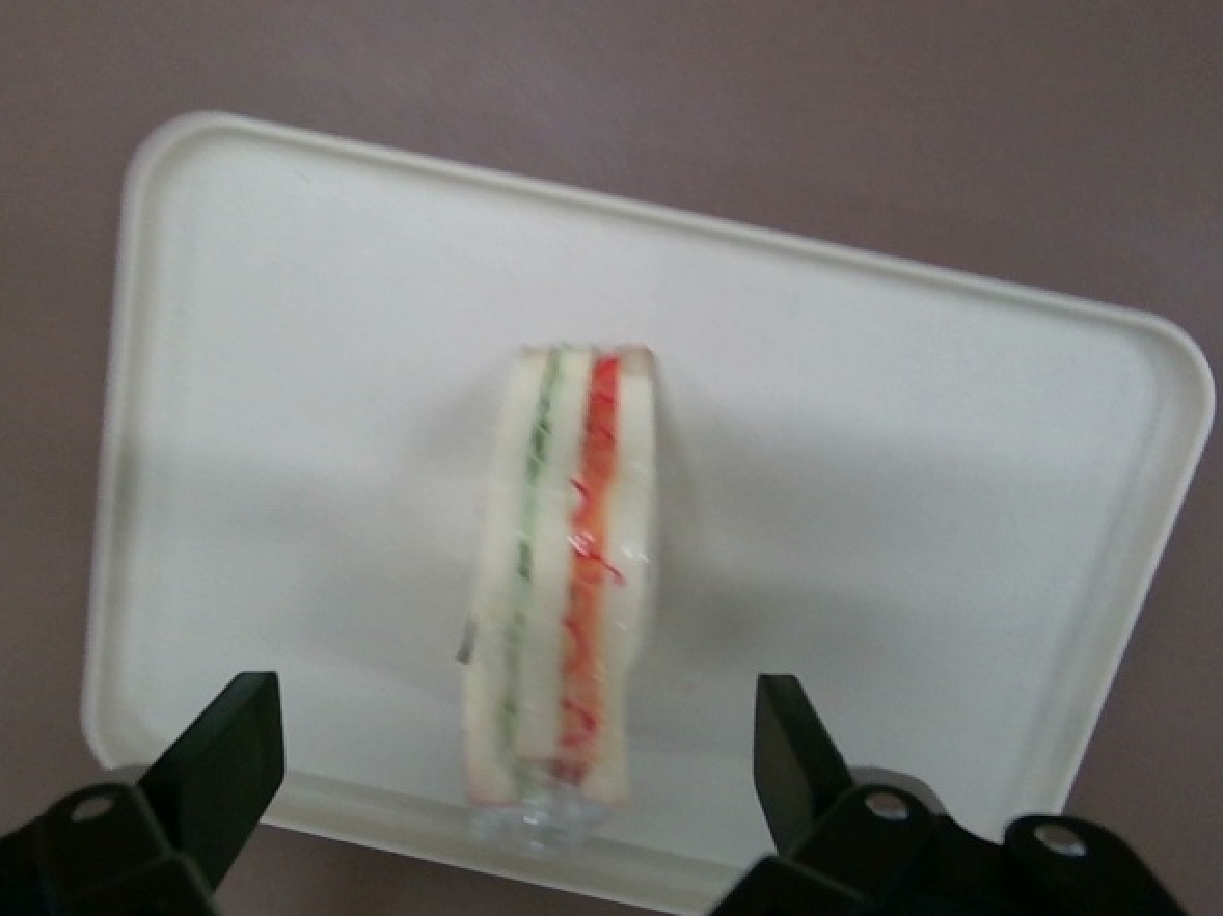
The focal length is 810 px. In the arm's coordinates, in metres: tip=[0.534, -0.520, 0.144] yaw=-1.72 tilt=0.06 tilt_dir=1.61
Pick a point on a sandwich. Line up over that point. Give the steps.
Sandwich: pixel (563, 593)
Where the gripper would land: (555, 566)
Gap right in the picture ≈ 0.002 m
Gap up in the picture ≈ -0.008 m
Picture right, in the arm's axes = (cos(yaw), sin(yaw)) = (cos(-1.72), sin(-1.72)) = (-0.149, -0.989)
Picture up, in the arm's axes = (-sin(yaw), cos(yaw)) = (0.989, -0.149)
Move = gap right × picture right + gap up × picture up = 0.002 × (-0.149, -0.989) + (-0.008) × (0.989, -0.149) = (-0.008, -0.001) m
Target = tip + move = (0.534, -0.520) + (-0.008, -0.001) = (0.526, -0.521) m
Distance to move = √((-0.008)² + (-0.001)²) = 0.008 m
Lined up already (within 0.02 m)? 0.008 < 0.02, so yes
